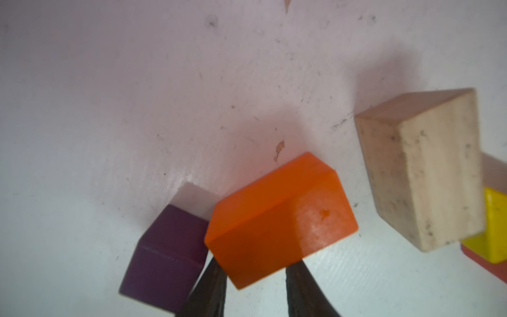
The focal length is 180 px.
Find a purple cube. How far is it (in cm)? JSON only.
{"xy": [167, 257], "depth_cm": 7.5}
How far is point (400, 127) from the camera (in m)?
0.065
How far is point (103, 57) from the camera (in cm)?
8.0
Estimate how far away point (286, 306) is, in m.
0.122
